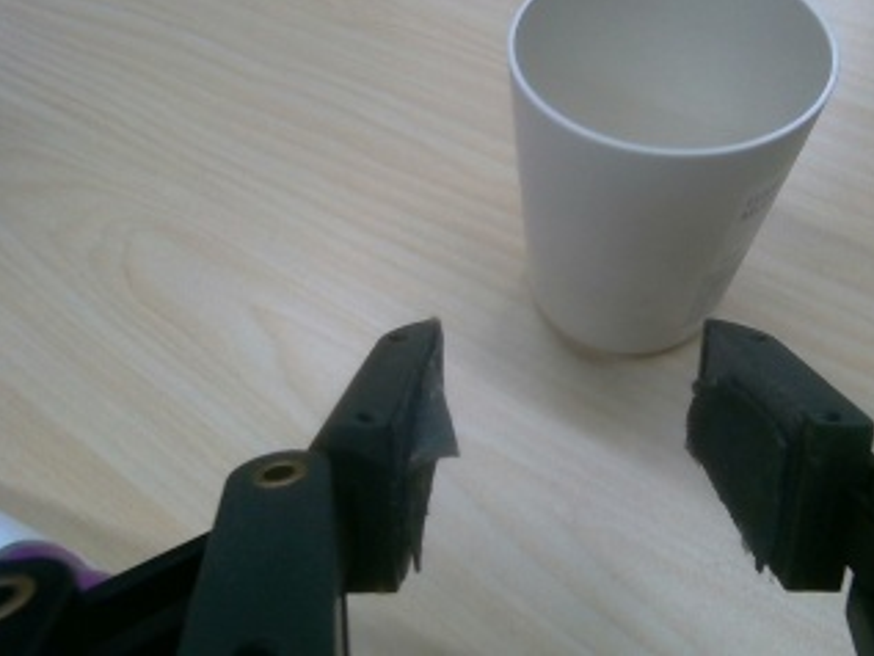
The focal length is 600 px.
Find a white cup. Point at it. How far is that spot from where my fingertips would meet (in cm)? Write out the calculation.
Where the fingertips would meet: pixel (565, 361), depth ≈ 11.2 cm
White cup: pixel (674, 172), depth ≈ 12.6 cm
Ahead = object depth - fingertip depth = 12.6 - 11.2 = 1.4 cm
Right of the fingertips ≈ 2.4 cm
Down from the fingertips ≈ -3.9 cm
Total distance = sqrt(ahead^2 + right^2 + down^2) = sqrt(1.4^2 + 2.4^2 + (-3.9)^2) = 4.8 cm
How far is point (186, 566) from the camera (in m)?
0.06
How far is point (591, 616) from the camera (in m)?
0.17
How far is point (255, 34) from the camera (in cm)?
30.8
